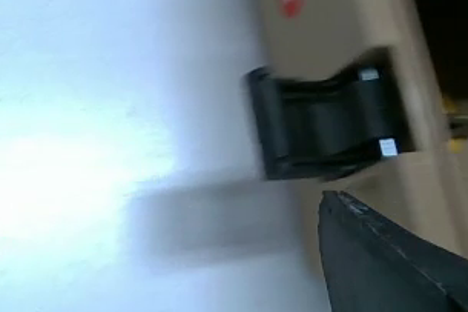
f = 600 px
### If the wrist turned the camera toward the black latch at pixel (332, 128), would it be turning right or left? Return JSON.
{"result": "right"}

### From the viewpoint of someone looking back toward the camera, is the black latch at pixel (332, 128) on their right or left? Return JSON.
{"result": "left"}

